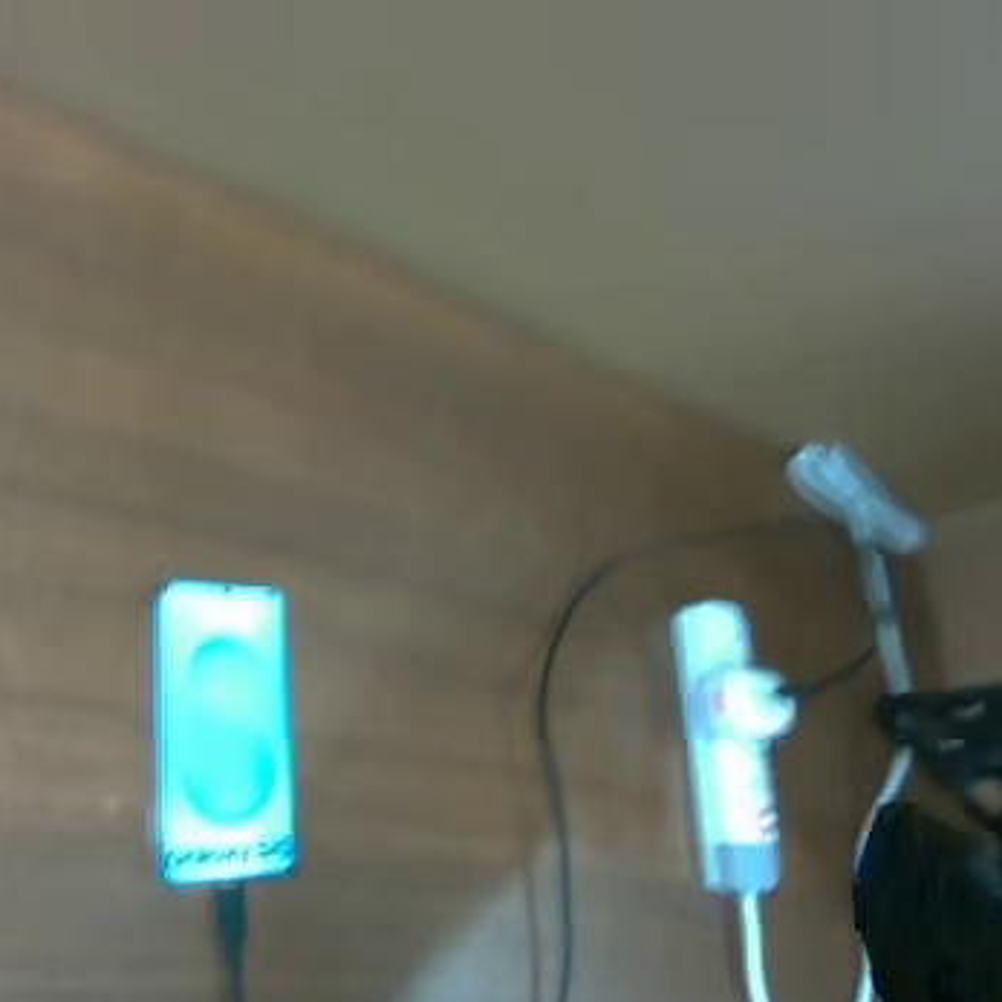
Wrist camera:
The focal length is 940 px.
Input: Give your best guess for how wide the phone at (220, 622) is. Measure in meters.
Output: About 0.069 metres, judging by the image.
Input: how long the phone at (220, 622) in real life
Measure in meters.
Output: Approximately 0.146 metres.
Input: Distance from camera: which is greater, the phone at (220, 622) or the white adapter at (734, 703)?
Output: The more distant is the white adapter.
